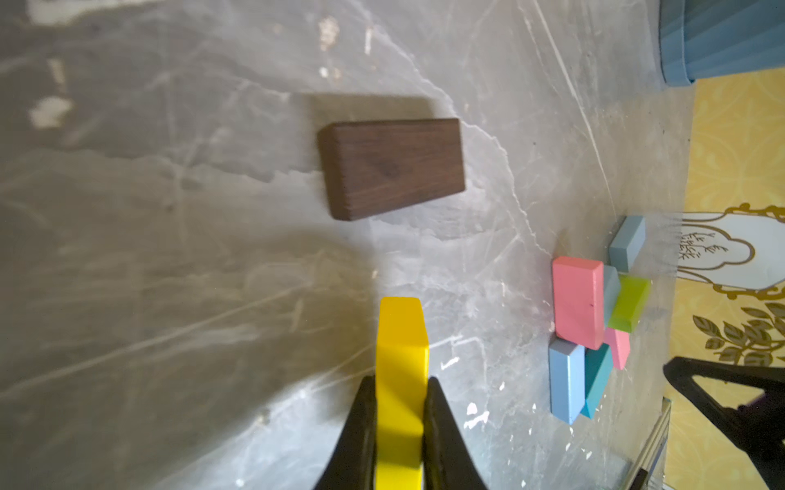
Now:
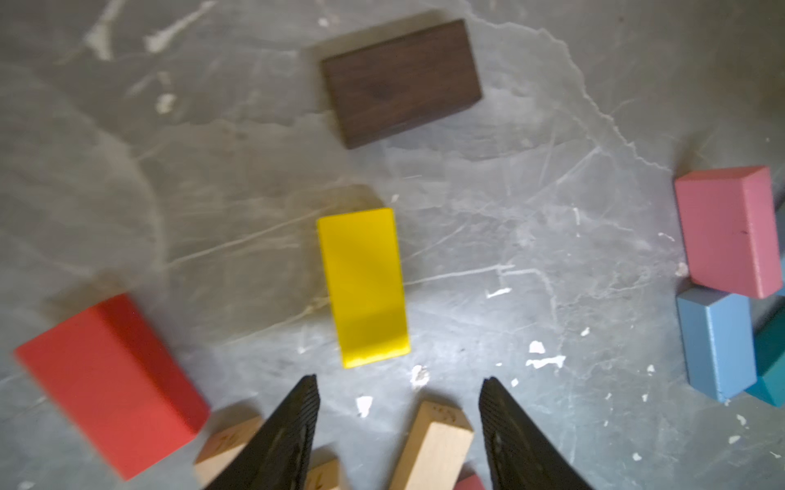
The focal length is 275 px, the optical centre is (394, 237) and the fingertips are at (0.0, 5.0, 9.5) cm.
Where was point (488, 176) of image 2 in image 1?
[451, 254]
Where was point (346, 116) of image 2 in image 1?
[356, 189]
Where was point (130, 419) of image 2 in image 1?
out of view
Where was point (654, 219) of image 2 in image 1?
[541, 290]
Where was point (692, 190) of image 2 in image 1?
[563, 271]
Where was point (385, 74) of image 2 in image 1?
[394, 153]
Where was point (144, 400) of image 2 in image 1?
out of view
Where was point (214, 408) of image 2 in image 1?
out of view
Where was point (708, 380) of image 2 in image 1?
[564, 409]
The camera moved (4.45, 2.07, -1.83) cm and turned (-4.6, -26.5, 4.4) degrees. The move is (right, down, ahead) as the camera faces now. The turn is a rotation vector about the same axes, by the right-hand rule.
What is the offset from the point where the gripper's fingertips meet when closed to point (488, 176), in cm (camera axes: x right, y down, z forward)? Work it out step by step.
Same point in image 1: (451, 254)
Lens distortion: small
Corrected for the turn = (451, 254) rotated by (4.6, 26.5, -4.4) degrees = (611, 222)
Shift in x = 611 - 488 = 123 px
Pixels from centre = 611 - 394 = 217 px
Depth = (focal length × move right - pixels from centre × move ahead) / shift = (275 × 4.45 - 217 × (-1.83)) / 123 = (1223.75 - (-397.11)) / 123 = 1620.86 / 123 = 13.2 cm
Right of the camera ≈ 4.5 cm
Down from the camera ≈ -2.7 cm
Offset = (right, down, depth) - fingertips = (4.5, -2.7, 13.2) - (0.0, 5.0, 9.5) = (4.5, -7.7, 3.7) cm
Would closing now pinch that exact spot? no
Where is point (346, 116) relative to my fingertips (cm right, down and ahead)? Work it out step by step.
Same point in image 1: (356, 189)
Lens distortion: small
Corrected for the turn = (356, 189) rotated by (4.6, 26.5, -4.4) degrees = (482, 161)
Shift in x = 482 - 346 = 136 px
Pixels from centre = 482 - 394 = 88 px
Depth = (focal length × move right - pixels from centre × move ahead) / shift = (275 × 4.45 - 88 × (-1.83)) / 136 = (1223.75 - (-161.04)) / 136 = 1384.79 / 136 = 10.2 cm
Right of the camera ≈ -1.8 cm
Down from the camera ≈ -4.2 cm
Offset = (right, down, depth) - fingertips = (-1.8, -4.2, 10.2) - (0.0, 5.0, 9.5) = (-1.8, -9.2, 0.7) cm
Would closing now pinch that exact spot? no
